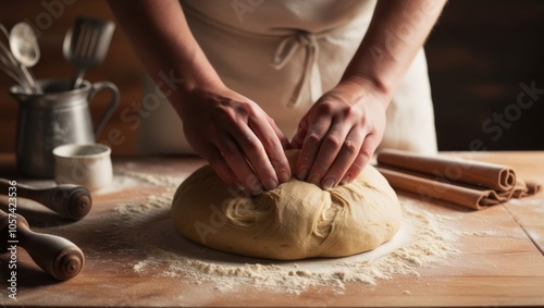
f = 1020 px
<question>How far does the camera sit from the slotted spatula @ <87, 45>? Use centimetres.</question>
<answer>About 166.4 centimetres</answer>
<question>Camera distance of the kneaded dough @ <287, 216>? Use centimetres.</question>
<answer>About 130.7 centimetres</answer>
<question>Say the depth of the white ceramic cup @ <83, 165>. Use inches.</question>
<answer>About 60.0 inches</answer>
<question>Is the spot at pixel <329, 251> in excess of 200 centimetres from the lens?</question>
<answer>No</answer>
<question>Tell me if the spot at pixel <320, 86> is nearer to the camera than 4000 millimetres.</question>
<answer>Yes</answer>
